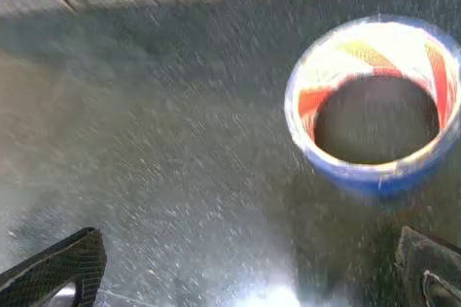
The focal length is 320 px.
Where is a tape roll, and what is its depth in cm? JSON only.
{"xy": [381, 45], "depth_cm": 18.1}
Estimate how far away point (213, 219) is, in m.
0.227
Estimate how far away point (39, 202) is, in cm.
30.0
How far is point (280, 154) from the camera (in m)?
0.228
